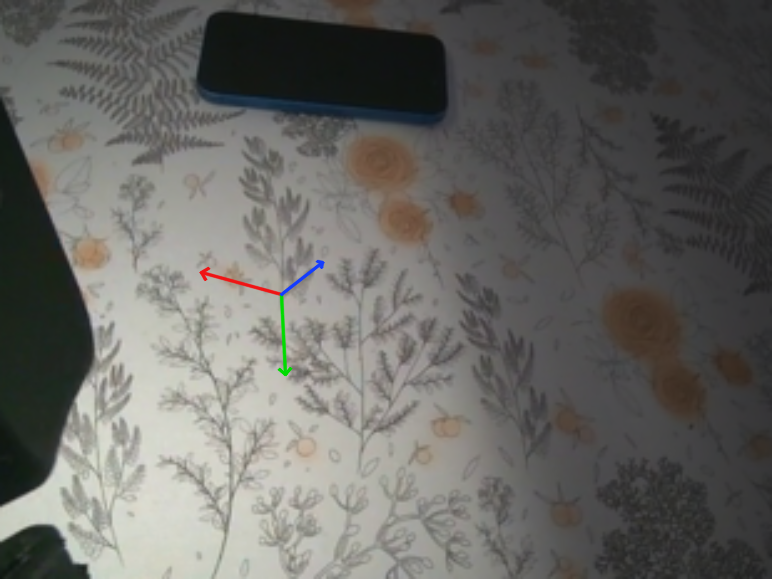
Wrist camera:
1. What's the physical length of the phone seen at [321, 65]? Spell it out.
Fifteen centimetres
